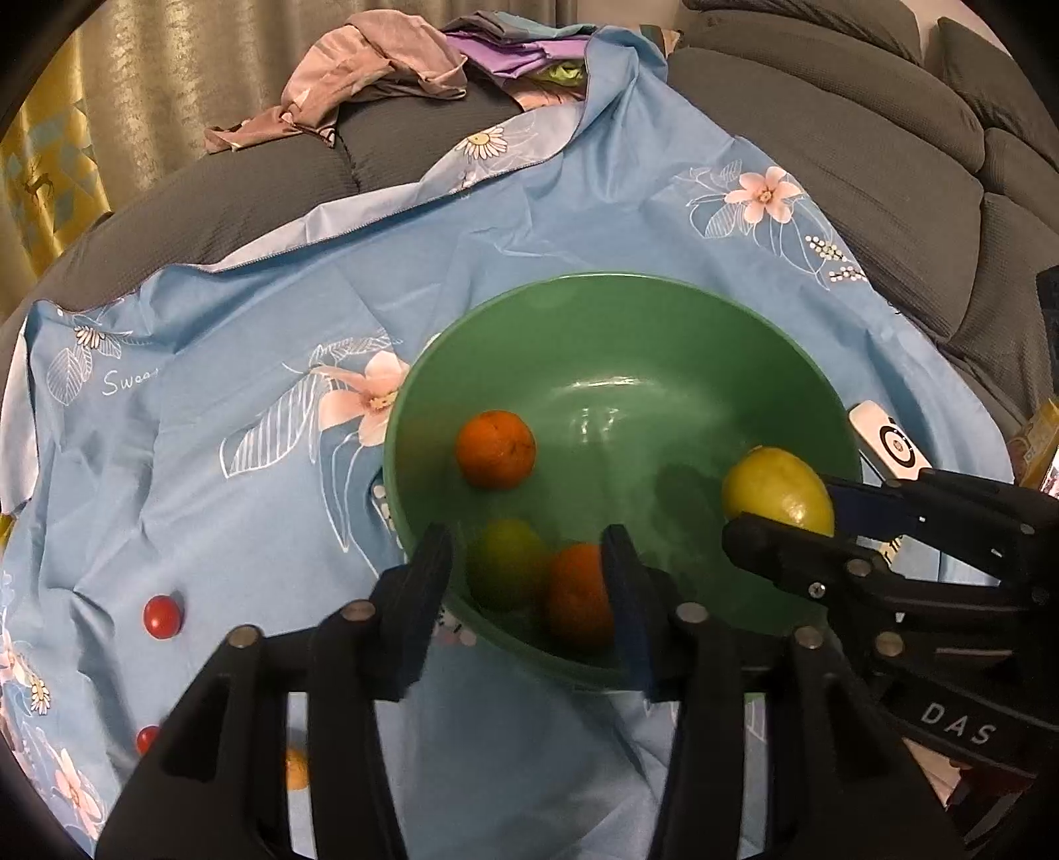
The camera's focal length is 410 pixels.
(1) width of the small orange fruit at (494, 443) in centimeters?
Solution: 4.1 cm.
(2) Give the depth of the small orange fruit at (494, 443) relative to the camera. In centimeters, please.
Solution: 20.2 cm.
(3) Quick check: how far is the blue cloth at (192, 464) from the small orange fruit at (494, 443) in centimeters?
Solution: 21.6 cm.
